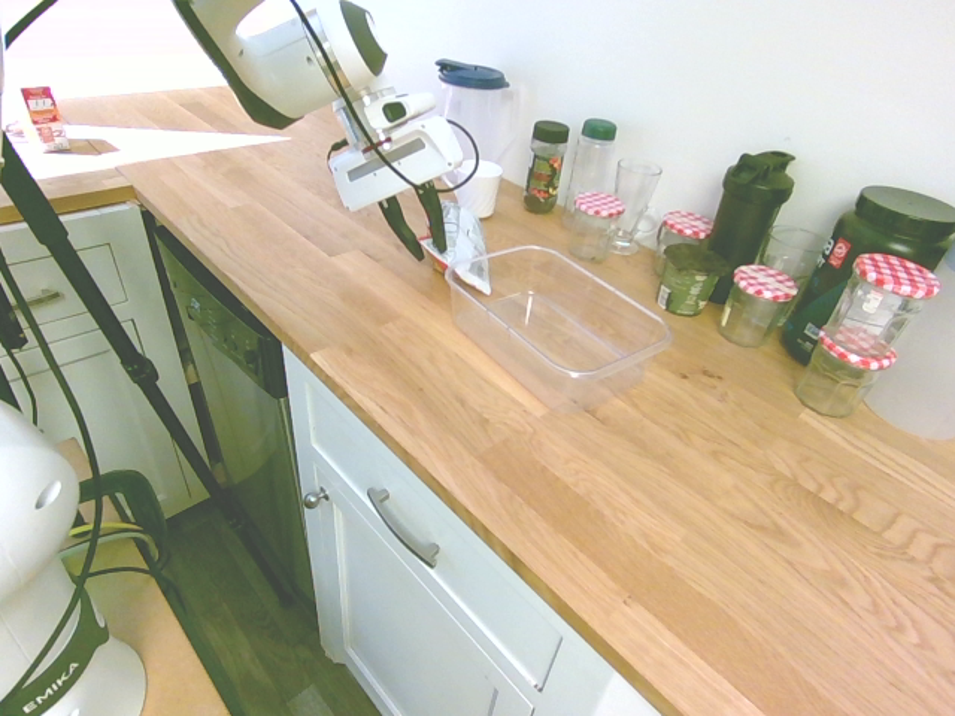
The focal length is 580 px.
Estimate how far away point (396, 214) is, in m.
0.833
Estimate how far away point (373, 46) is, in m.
0.656
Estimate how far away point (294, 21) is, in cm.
64.2
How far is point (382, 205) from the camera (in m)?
0.832
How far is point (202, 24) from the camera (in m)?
0.520
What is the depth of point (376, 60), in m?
0.666
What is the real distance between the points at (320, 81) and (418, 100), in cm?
12.8
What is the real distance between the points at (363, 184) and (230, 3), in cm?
33.6
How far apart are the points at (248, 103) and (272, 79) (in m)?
0.038
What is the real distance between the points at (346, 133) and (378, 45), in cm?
13.5
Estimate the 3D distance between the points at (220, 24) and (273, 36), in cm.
13.2
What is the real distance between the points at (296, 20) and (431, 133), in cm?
19.2
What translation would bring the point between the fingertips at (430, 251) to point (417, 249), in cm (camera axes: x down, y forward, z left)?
-0.4, 1.2, 2.1
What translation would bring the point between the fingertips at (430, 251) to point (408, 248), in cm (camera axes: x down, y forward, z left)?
-0.5, 0.2, 3.3
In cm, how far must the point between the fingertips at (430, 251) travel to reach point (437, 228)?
4.6
